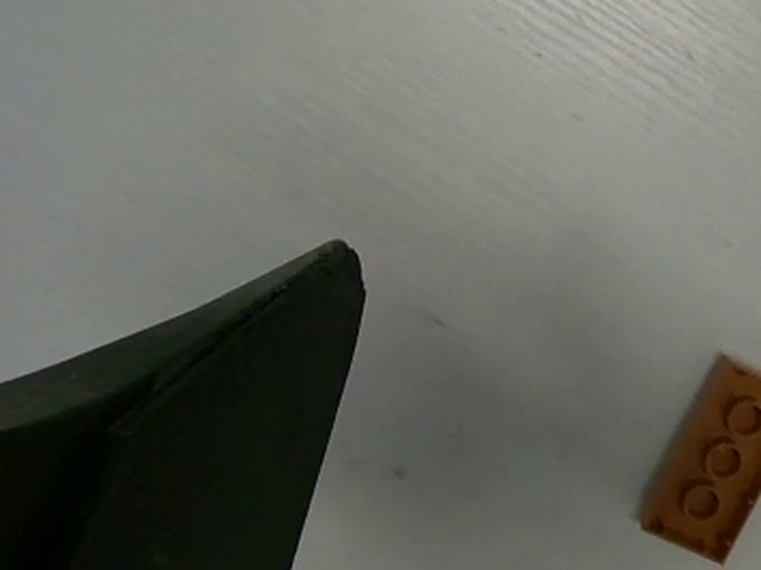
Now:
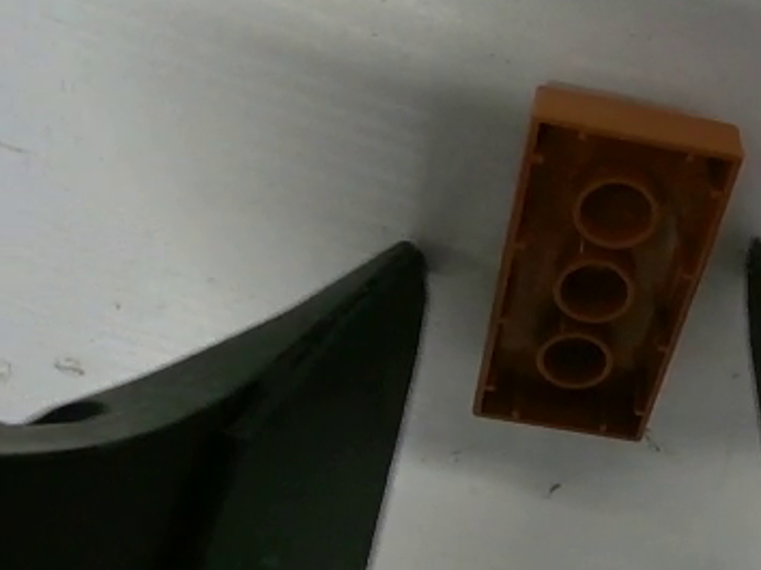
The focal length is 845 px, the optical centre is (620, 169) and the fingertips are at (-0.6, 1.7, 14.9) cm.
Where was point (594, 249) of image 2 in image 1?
[729, 436]
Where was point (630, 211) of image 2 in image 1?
[751, 417]
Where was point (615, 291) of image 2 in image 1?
[734, 461]
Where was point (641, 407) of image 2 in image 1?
[730, 540]
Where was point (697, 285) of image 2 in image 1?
out of view
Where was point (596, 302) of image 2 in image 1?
[722, 468]
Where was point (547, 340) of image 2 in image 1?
[694, 486]
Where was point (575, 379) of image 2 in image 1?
[703, 512]
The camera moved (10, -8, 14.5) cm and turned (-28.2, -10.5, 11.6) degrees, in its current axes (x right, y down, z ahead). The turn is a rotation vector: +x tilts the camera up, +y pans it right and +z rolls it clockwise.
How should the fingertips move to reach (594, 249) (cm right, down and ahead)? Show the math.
Match in image 1: (729, 436)
Lens distortion: small
Corrected for the turn = (729, 436) rotated by (28.2, 10.5, -11.6) degrees = (900, -31)
Shift in x = 900 − 594 = 306 px
Pixels from centre = 900 − 620 = 280 px
Depth = (focal length × move right − pixels from centre × move ahead) ÷ shift = (845 × 10 − 280 × 14.5) ÷ 306 = (8450 − 4060) ÷ 306 = 4390 ÷ 306 = 14.3 cm
Right of the camera = (x − centre x) × depth ÷ focal length = (594 − 620) × 14.3 ÷ 845 = -0.4 cm
Down from the camera = (y − centre y) × depth ÷ focal length = (249 − 169) × 14.3 ÷ 845 = 1.4 cm
From the fingertips = (right, down, depth) − fingertips = (-0.4, 1.4, 14.3) − (-0.6, 1.7, 14.9) = (0.2, -0.3, -0.6) cm
Between the fingers? yes
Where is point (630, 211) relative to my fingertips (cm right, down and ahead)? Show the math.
Match in image 1: (751, 417)
Lens distortion: small
Corrected for the turn = (751, 417) rotated by (28.2, 10.5, -11.6) degrees = (922, -54)
Shift in x = 922 − 630 = 292 px
Pixels from centre = 922 − 620 = 302 px
Depth = (focal length × move right − pixels from centre × move ahead) ÷ shift = (845 × 10 − 302 × 14.5) ÷ 292 = (8450 − 4379) ÷ 292 = 4071 ÷ 292 = 13.9 cm
Right of the camera = (x − centre x) × depth ÷ focal length = (630 − 620) × 13.9 ÷ 845 = 0.2 cm
Down from the camera = (y − centre y) × depth ÷ focal length = (211 − 169) × 13.9 ÷ 845 = 0.7 cm
From the fingertips = (right, down, depth) − fingertips = (0.2, 0.7, 13.9) − (-0.6, 1.7, 14.9) = (0.8, -1.0, -1.0) cm
Between the fingers? maybe
